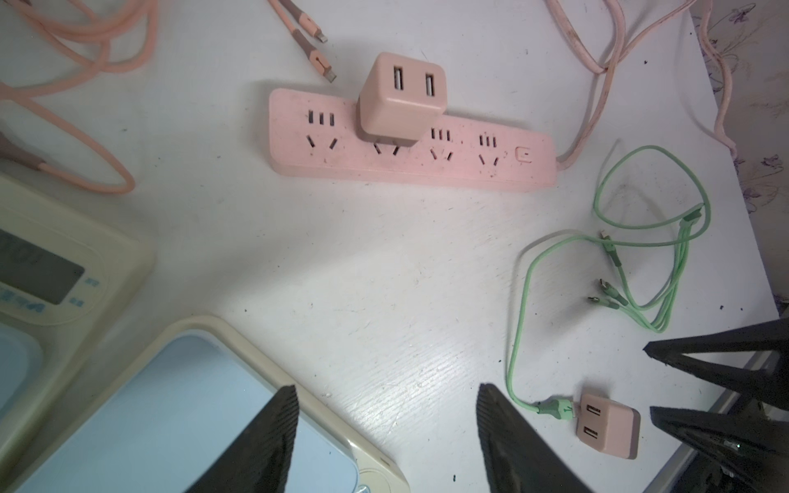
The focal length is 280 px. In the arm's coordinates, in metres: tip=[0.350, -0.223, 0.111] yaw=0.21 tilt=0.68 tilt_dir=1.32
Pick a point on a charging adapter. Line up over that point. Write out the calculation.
Charging adapter: at (401, 105)
Going straight down, the gripper lands at: (340, 341)
Gap right in the image: about 0.017 m
Gap up in the image: about 0.124 m
Image right, in the arm's axes = (cos(yaw), sin(yaw)) = (cos(0.21), sin(0.21)) = (0.978, 0.208)
Image up, in the arm's axes = (-sin(yaw), cos(yaw)) = (-0.208, 0.978)
Move = gap right * image right + gap up * image up = 0.017 * (0.978, 0.208) + 0.124 * (-0.208, 0.978) = (-0.009, 0.125) m
Goal = tip + move = (0.350, -0.223) + (-0.009, 0.125) = (0.341, -0.098) m
Length of the move = sqrt((-0.009)^2 + 0.125^2) = 0.125 m
Lined up already (within 0.02 m)? 0.125 >= 0.02, so no
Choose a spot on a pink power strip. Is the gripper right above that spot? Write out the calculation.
Pink power strip: at (469, 153)
Going straight down, the gripper lands at: (340, 341)
Gap right in the image: about 0.091 m
Gap up in the image: about 0.128 m
Image right, in the arm's axes = (cos(yaw), sin(yaw)) = (cos(0.21), sin(0.21)) = (0.978, 0.208)
Image up, in the arm's axes = (-sin(yaw), cos(yaw)) = (-0.208, 0.978)
Move = gap right * image right + gap up * image up = 0.091 * (0.978, 0.208) + 0.128 * (-0.208, 0.978) = (0.062, 0.144) m
Goal = tip + move = (0.350, -0.223) + (0.062, 0.144) = (0.412, -0.079) m
Length of the move = sqrt(0.062^2 + 0.144^2) = 0.157 m
Lined up (within 0.02 m)? 0.157 >= 0.02, so no
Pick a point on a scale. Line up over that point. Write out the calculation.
Scale: at (75, 269)
Going straight down, the gripper lands at: (340, 341)
Gap right in the image: about -0.130 m
Gap up in the image: about 0.043 m
Image right, in the arm's axes = (cos(yaw), sin(yaw)) = (cos(0.21), sin(0.21)) = (0.978, 0.208)
Image up, in the arm's axes = (-sin(yaw), cos(yaw)) = (-0.208, 0.978)
Move = gap right * image right + gap up * image up = -0.130 * (0.978, 0.208) + 0.043 * (-0.208, 0.978) = (-0.136, 0.015) m
Goal = tip + move = (0.350, -0.223) + (-0.136, 0.015) = (0.214, -0.208) m
Length of the move = sqrt((-0.136)^2 + 0.015^2) = 0.137 m
Lined up already (within 0.02 m)? 0.137 >= 0.02, so no
